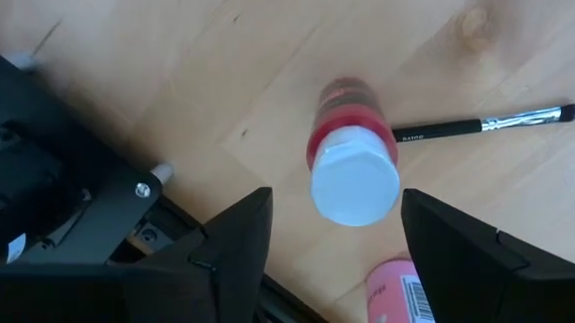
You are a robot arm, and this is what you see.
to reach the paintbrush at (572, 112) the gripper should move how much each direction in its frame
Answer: Right: 13.2 centimetres, up: 1.3 centimetres, forward: 7.3 centimetres
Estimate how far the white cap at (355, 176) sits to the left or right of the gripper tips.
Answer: Right: 0.5 centimetres
